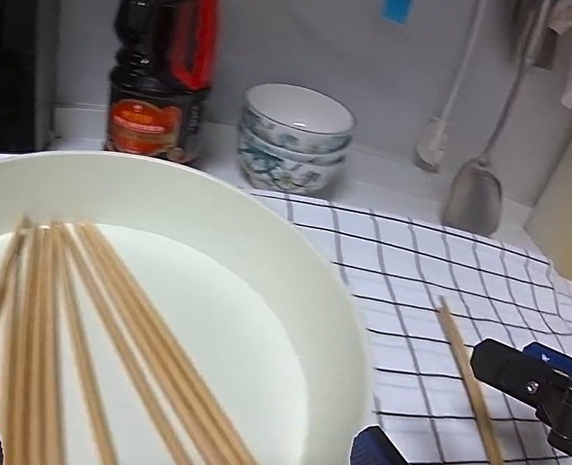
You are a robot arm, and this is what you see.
The camera's distance to the spot at (255, 396) comes out to 23.5 cm.
From the spot at (476, 171) to the spot at (299, 326) it is 37.4 cm.
Of the spot at (299, 326) and the spot at (130, 360), nearest the camera position is the spot at (130, 360).
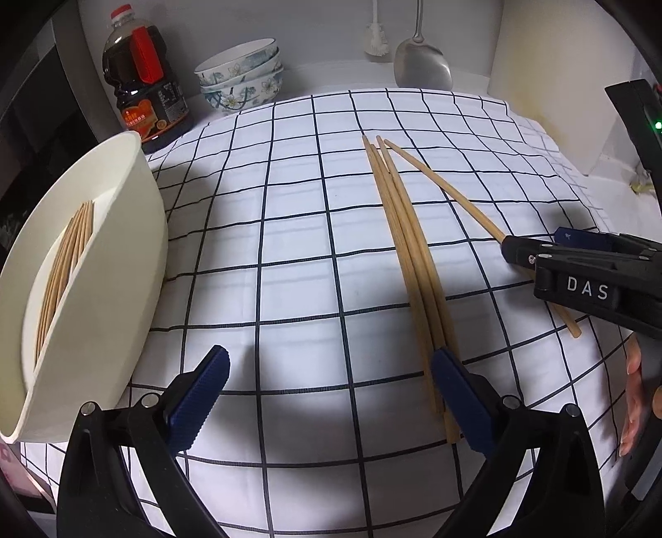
The camera's distance to the spot at (299, 130) comes out to 23.6 cm.
From the spot at (289, 446) to the spot at (519, 180) it is 28.5 cm.
Of the spot at (519, 180) and the spot at (289, 446), nearest the camera position is the spot at (289, 446).
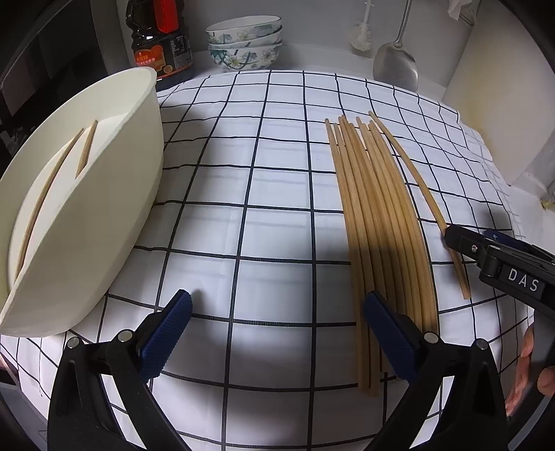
The camera's distance to the spot at (443, 126) comes out to 23.0 cm.
From the spot at (412, 290) to the spot at (443, 126) it is 29.2 cm.
Of the spot at (343, 254) and the spot at (100, 209), nearest the camera position is the spot at (100, 209).
